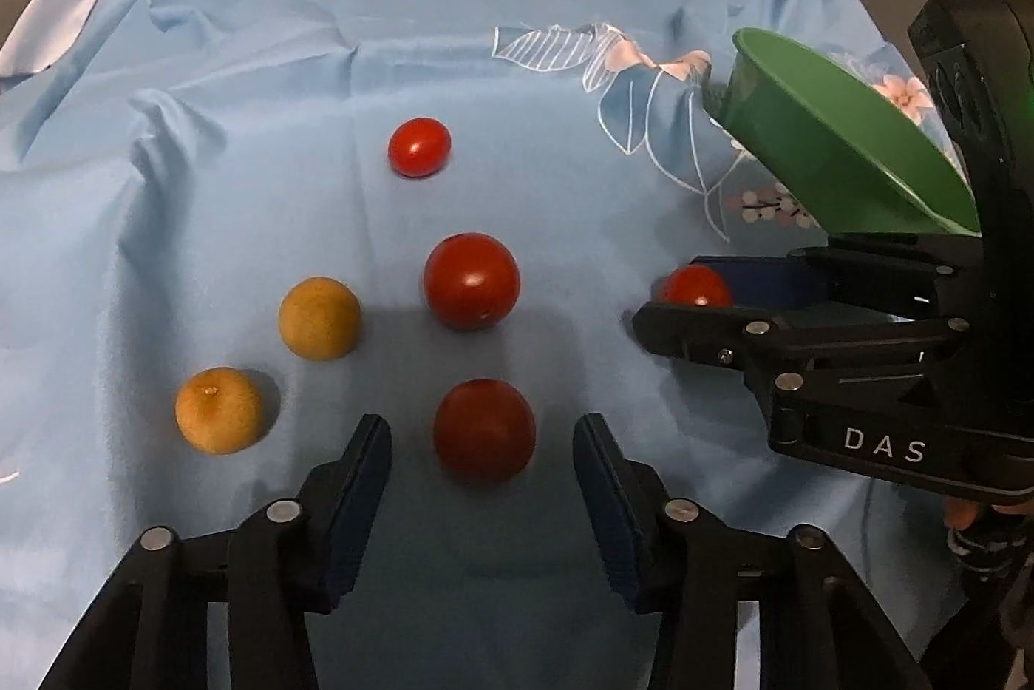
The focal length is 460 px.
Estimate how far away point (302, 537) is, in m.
0.07
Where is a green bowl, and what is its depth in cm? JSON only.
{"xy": [830, 138], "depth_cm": 14.8}
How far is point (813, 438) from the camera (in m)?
0.07
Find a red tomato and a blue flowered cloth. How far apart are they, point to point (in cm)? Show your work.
Red tomato: pixel (469, 278), depth ≈ 13.6 cm
Blue flowered cloth: pixel (211, 78), depth ≈ 18.0 cm
Gap in the image plane ≈ 17.4 cm
Depth gap = 18.0 − 13.6 = 4.4 cm
Total distance = √(gap in the image plane² + depth gap²) = √(17.4² + 4.4²) = 17.9 cm
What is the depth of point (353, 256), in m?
0.16
